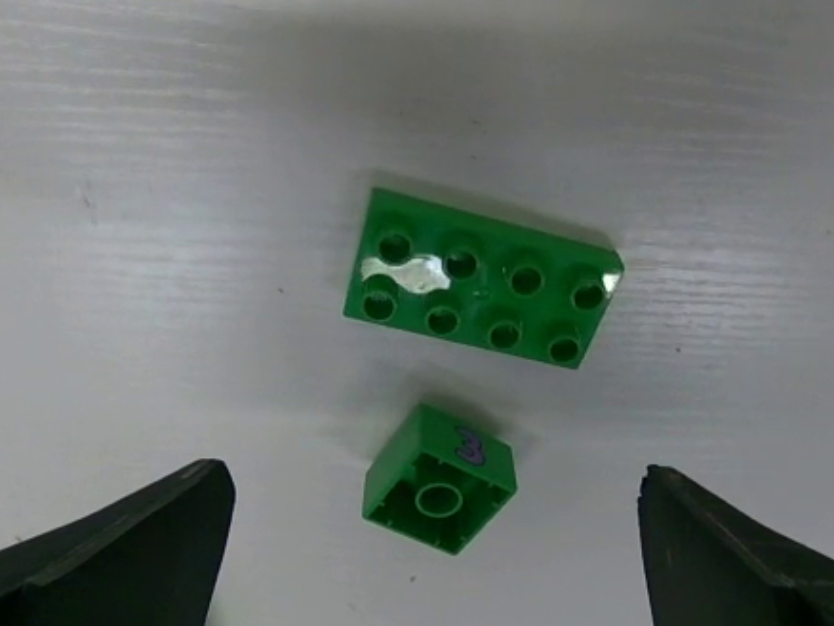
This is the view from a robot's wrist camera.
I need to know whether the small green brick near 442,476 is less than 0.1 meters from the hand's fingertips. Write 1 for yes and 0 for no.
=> 1
